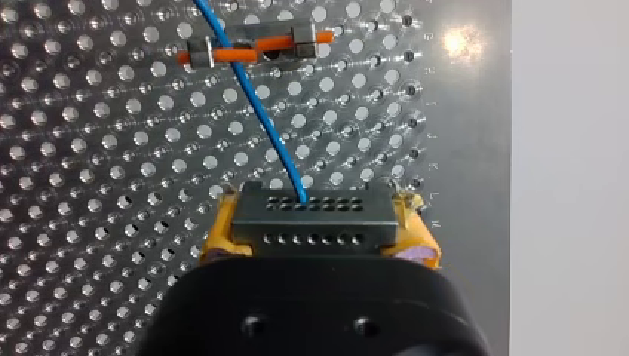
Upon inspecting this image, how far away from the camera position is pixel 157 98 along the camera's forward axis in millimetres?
278

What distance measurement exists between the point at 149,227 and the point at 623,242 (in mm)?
331

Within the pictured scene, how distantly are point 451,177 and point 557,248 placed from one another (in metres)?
0.096

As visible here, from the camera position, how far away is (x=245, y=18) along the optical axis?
10.45 inches

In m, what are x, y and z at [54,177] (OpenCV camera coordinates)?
(-0.169, -0.004, 0.291)

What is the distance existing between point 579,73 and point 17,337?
0.427 m

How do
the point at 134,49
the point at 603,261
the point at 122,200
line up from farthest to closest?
the point at 603,261, the point at 122,200, the point at 134,49

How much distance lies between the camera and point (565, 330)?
333 millimetres

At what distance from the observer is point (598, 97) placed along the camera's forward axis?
0.934 ft

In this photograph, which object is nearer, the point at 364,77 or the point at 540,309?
the point at 364,77

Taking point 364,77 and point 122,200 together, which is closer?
point 364,77

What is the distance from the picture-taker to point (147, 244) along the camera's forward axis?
30.4cm

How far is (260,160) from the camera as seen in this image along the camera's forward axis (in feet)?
0.948

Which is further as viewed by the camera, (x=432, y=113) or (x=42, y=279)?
(x=42, y=279)

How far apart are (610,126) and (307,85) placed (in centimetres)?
19.9

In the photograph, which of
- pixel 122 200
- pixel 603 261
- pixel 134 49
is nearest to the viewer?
pixel 134 49

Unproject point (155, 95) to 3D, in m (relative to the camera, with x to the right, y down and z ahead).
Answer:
(-0.098, -0.055, 0.277)

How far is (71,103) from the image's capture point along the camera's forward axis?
278 mm

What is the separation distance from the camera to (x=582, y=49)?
0.276 m

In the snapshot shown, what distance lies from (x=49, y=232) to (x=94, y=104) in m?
0.095

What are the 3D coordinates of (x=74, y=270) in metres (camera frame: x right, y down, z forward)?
(-0.165, 0.060, 0.310)

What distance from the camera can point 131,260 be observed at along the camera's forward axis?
0.308m

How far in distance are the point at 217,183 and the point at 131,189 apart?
5.7cm
